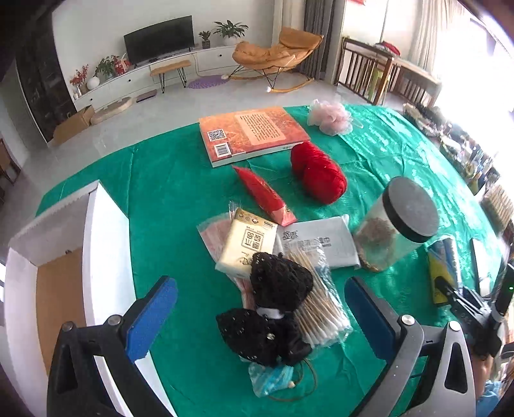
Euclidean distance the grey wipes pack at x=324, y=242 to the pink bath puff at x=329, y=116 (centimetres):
29
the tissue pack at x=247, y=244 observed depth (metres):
0.21
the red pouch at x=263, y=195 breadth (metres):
0.03
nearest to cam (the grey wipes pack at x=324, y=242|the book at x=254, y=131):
grey wipes pack
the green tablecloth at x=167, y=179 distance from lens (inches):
13
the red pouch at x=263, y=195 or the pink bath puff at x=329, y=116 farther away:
pink bath puff
